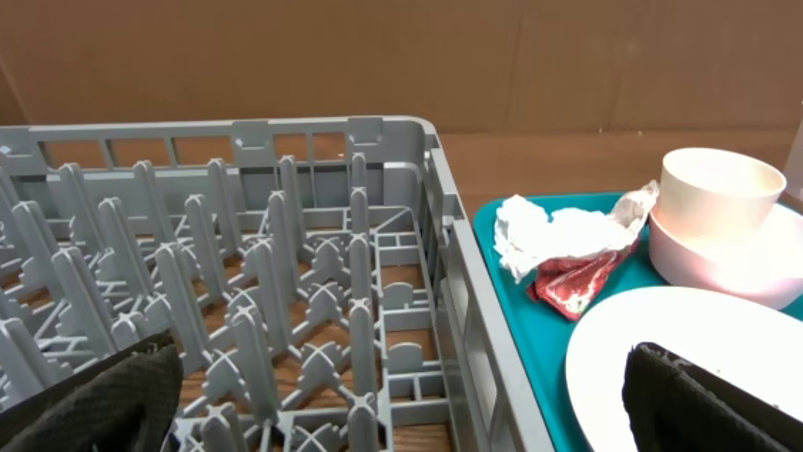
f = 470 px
Q1. How far does the TCP still need to travel forward to reach the level of the white bowl at (763, 268)? Roughly is fine. Write numbers in words.
A1. nineteen centimetres

Q2. How far does the TCP still need to travel forward to reach the level of the small cup at (738, 194)? Roughly is fine. Write numbers in words.
A2. twenty centimetres

Q3. How far does the TCP still need to travel forward to reach the level of the plate at (753, 345)? Roughly is fine. Write numbers in words.
A3. fifteen centimetres

Q4. Estimate the left/right move needed to align the gripper with the small cup at (738, 194). Roughly is fine. Write numbers in words.
A4. right by twenty-two centimetres

Q5. gripper has to go left to reach the white bowl at (763, 268)?
A5. no

Q6. Is the plate at (753, 345) to the gripper's left or to its right?
A6. right

